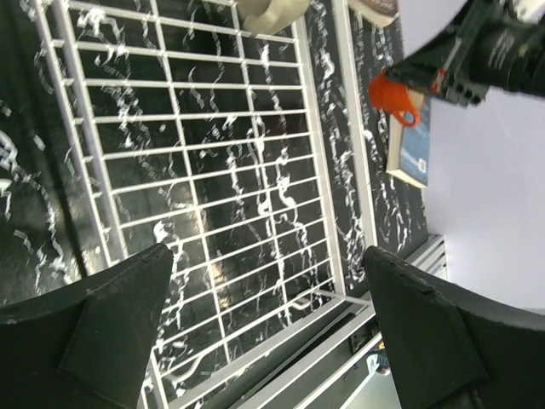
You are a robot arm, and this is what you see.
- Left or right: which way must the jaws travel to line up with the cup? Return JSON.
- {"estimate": "right"}
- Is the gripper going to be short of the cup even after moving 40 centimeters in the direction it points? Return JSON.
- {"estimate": false}
